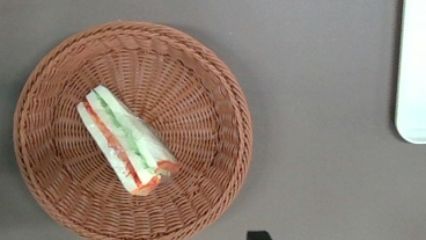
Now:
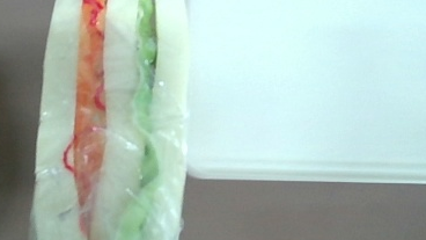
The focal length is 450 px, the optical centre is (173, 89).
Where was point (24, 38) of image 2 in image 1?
[287, 43]
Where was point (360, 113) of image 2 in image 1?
out of view
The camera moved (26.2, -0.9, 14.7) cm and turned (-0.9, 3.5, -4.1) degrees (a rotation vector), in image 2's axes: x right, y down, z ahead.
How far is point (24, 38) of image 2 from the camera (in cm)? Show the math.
Same point in image 1: (287, 43)
Lens distortion: small
Corrected for the turn = (287, 43) rotated by (0.9, -3.5, 4.1) degrees = (262, 44)
Shift in x = 262 - 24 = 238 px
Pixels from centre = 262 - 173 = 89 px
Depth = (focal length * move right - pixels from centre * move ahead) / shift = (450 * 26.2 - 89 * 14.7) / 238 = (11790 - 1308.3) / 238 = 10481.7 / 238 = 44.0 cm
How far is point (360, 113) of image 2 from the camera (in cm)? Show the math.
Same point in image 1: out of view, so can't triangulate
Depth by eye: about 45.7 cm
